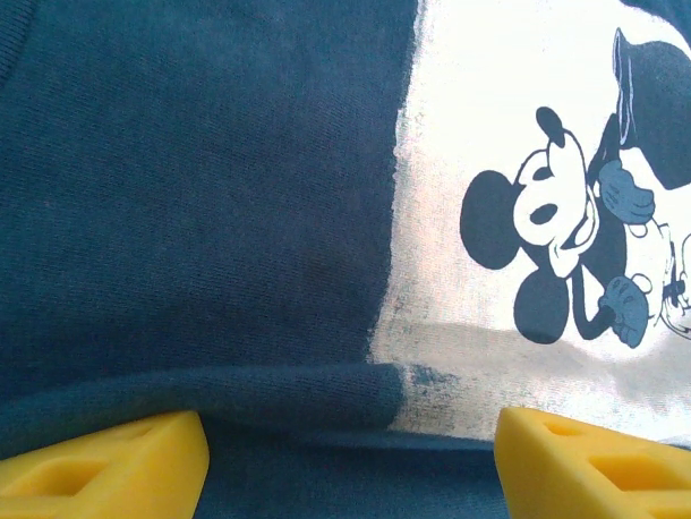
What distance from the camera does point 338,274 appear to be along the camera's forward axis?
10.7cm

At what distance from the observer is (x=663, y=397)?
162 millimetres

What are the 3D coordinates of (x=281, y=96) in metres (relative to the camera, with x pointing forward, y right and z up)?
(0.104, -0.015, 0.038)

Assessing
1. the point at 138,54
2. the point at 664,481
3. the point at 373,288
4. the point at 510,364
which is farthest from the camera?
the point at 510,364

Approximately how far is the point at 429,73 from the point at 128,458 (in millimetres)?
116

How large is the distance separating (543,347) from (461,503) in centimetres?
5.5

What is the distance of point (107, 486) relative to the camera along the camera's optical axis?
0.06 metres

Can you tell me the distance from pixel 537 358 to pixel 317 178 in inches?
3.54

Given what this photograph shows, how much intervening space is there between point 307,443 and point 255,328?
0.098 feet

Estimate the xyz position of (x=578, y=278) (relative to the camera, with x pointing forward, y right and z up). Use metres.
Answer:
(0.151, 0.079, -0.006)

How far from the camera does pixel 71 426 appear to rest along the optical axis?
0.08 metres

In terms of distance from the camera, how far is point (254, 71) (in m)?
0.10

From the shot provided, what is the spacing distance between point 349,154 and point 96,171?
0.185 ft

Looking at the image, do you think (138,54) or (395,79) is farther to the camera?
(395,79)

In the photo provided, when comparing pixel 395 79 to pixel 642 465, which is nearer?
pixel 642 465

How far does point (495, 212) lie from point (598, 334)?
0.203ft

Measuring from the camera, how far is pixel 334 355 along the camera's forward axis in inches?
4.17

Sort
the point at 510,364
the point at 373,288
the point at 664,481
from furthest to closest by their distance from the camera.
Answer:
the point at 510,364 → the point at 373,288 → the point at 664,481

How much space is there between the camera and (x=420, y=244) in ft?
0.39

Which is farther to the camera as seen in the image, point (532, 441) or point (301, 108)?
point (301, 108)

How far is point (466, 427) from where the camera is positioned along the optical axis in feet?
0.38

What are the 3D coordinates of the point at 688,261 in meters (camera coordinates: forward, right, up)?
(0.184, 0.143, -0.001)

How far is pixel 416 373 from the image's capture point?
114mm
